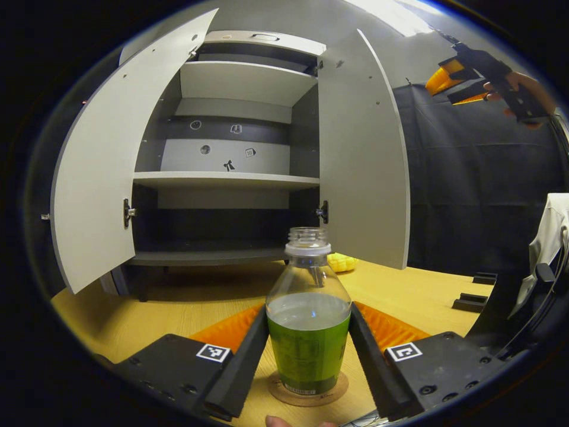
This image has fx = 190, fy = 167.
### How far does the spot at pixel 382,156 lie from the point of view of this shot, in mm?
290mm

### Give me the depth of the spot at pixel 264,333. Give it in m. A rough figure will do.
0.11m

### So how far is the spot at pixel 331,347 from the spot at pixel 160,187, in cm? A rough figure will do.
62cm

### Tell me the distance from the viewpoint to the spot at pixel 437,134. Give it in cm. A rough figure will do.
75cm

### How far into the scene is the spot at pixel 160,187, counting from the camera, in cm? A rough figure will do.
50cm

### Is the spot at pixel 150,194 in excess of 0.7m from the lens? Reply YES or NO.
NO

